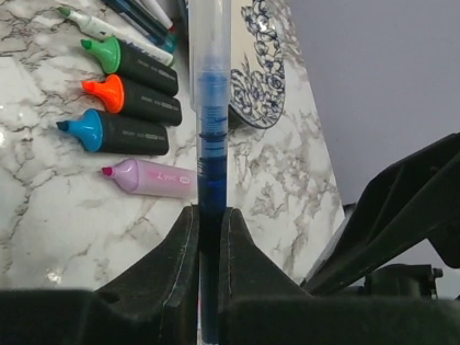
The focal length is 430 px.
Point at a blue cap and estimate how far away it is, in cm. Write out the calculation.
Pixel: (88, 127)
Opposite edges: (78, 121), (90, 151)
Apparent size = √((90 - 78)² + (151 - 121)²) = 32 px
Actual size ≈ 2.0 cm
Distance from the camera = focal length × actual size / apparent size = 430 × 2.0 / 32 = 26.9 cm
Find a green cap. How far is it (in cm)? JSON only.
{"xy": [106, 50], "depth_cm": 28.3}
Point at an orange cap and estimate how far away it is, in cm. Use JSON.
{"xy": [110, 91], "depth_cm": 27.8}
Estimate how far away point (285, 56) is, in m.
0.645
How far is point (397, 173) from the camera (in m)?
0.204
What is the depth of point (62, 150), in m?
0.253
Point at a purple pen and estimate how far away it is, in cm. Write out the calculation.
Pixel: (138, 176)
Opposite edges: (148, 194), (151, 162)
Apparent size = √((151 - 148)² + (194 - 162)²) = 32 px
Actual size ≈ 2.2 cm
Distance from the camera = focal length × actual size / apparent size = 430 × 2.2 / 32 = 29.6 cm
